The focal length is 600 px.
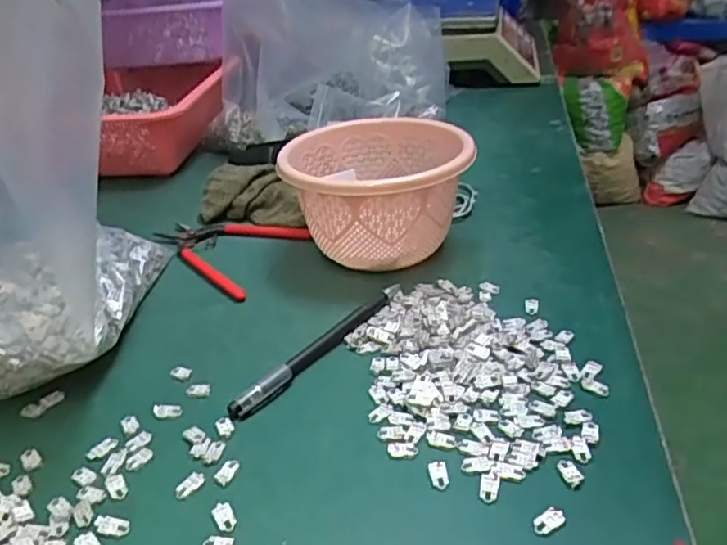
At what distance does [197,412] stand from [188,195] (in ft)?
1.275

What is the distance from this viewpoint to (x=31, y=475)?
1.052 ft

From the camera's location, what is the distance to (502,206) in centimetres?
57.2

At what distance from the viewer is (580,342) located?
14.96 inches

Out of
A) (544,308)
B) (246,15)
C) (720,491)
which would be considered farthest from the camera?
(720,491)

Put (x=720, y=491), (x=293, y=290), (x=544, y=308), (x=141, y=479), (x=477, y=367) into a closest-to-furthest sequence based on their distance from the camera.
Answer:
(x=141, y=479)
(x=477, y=367)
(x=544, y=308)
(x=293, y=290)
(x=720, y=491)

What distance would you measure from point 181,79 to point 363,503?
0.723 meters

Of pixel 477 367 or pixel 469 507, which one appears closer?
pixel 469 507

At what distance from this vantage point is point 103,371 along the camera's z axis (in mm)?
393

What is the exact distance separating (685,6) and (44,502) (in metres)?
2.554

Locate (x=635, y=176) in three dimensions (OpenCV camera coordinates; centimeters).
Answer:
(102.1, -36.1, 226.7)

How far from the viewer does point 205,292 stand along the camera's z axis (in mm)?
474

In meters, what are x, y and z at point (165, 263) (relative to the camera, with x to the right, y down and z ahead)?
(-0.167, -0.007, 0.512)

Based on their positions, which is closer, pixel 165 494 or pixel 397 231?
pixel 165 494

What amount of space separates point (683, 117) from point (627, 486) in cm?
238.3

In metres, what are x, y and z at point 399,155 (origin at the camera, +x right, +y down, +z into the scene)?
(0.032, -0.104, 0.536)

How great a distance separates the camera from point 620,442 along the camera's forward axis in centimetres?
31.0

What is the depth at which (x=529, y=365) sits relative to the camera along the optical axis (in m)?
0.363

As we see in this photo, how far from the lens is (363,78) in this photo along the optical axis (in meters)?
0.832

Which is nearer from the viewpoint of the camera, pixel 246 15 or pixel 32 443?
pixel 32 443

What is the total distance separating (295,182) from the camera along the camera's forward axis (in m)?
0.436

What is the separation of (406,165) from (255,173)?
145 millimetres

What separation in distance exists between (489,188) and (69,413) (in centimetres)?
42.9
